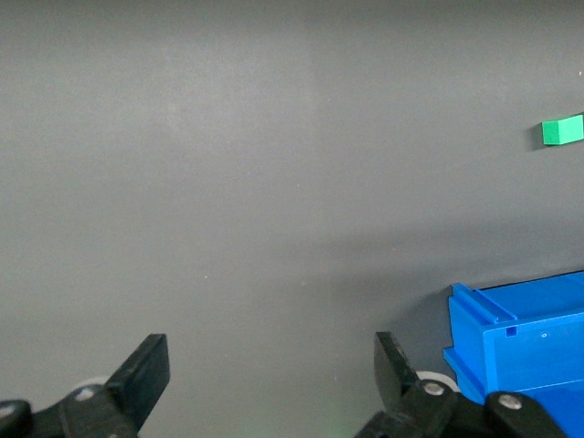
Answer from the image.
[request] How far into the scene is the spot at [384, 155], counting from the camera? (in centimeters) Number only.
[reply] 54.3
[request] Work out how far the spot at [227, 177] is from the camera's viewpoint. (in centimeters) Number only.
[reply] 54.7
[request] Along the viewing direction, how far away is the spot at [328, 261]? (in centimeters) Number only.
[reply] 57.6
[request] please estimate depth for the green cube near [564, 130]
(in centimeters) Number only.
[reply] 50.9
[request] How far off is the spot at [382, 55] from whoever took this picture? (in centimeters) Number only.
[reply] 51.4
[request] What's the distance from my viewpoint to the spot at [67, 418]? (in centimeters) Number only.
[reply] 9.6
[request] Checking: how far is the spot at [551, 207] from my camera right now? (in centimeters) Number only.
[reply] 56.3
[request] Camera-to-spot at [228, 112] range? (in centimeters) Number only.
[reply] 52.8
